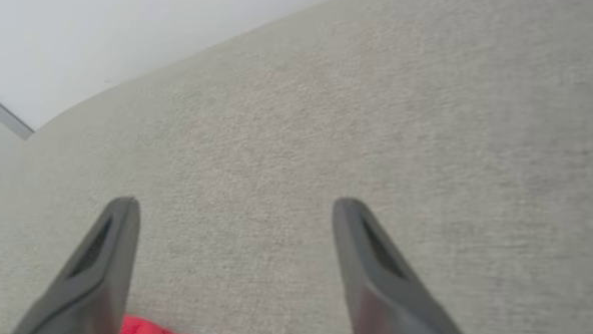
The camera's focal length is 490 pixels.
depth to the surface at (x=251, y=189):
11.5 inches
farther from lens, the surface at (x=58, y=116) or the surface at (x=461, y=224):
the surface at (x=58, y=116)
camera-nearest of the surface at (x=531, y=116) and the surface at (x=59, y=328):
the surface at (x=59, y=328)
